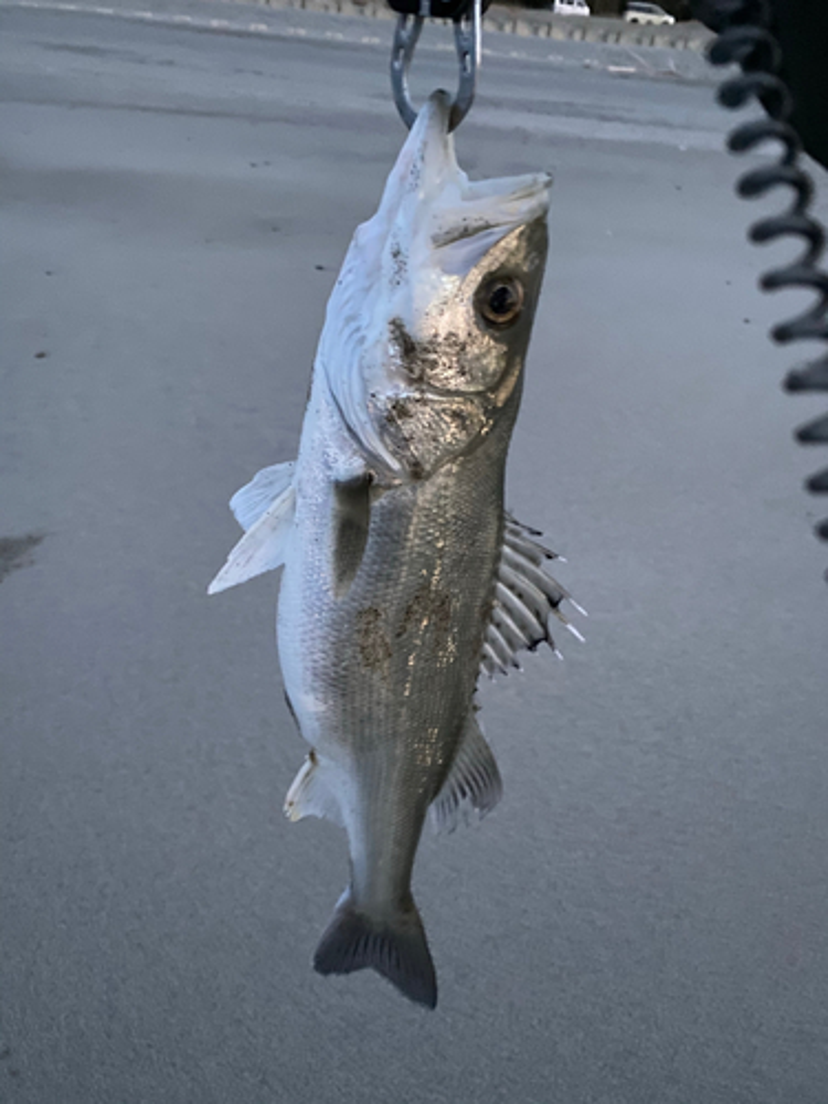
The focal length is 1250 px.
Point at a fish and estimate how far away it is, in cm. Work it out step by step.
Pixel: (409, 535)
Edge pixels: (363, 966), (442, 98)
Size in the image = √((442 − 363)² + (966 − 98)²) = 872 px
Real size ≈ 34.0 cm
Distance from the camera = focal length × real size ÷ size in the image = 1250 × 34.0 ÷ 872 = 48.7 cm
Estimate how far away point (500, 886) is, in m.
0.683
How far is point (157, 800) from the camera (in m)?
0.698
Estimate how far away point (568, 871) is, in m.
0.696
